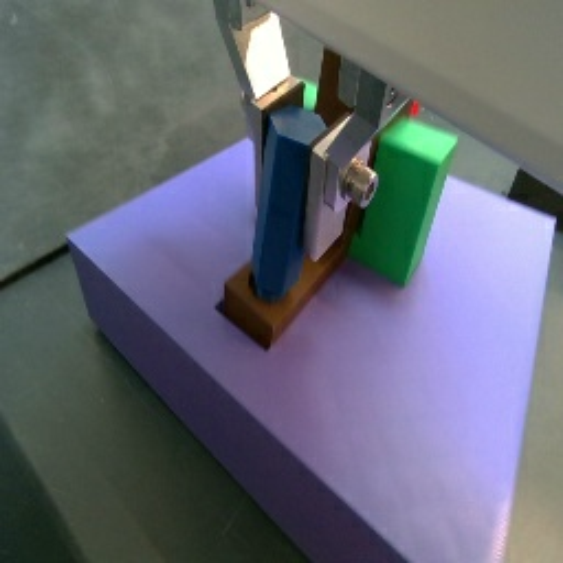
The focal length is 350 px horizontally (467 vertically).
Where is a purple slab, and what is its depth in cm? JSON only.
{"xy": [385, 423], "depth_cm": 13.5}
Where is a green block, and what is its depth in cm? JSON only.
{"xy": [414, 163], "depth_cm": 15.9}
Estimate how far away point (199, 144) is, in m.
0.371
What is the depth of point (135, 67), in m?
0.336
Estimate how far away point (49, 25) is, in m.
0.291
